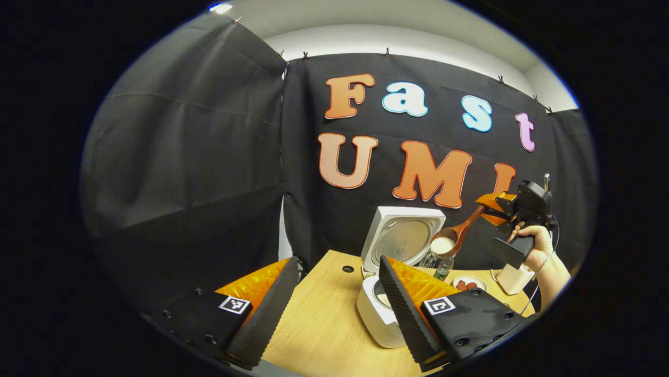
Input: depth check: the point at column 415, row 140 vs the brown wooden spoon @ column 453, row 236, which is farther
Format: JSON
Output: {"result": "point at column 415, row 140"}
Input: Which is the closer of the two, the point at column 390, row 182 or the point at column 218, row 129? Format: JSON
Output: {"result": "point at column 218, row 129"}
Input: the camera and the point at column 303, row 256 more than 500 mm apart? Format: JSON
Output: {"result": true}
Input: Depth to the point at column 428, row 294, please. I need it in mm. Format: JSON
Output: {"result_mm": 76}
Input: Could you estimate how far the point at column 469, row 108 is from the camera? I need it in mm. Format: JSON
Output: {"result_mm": 589}
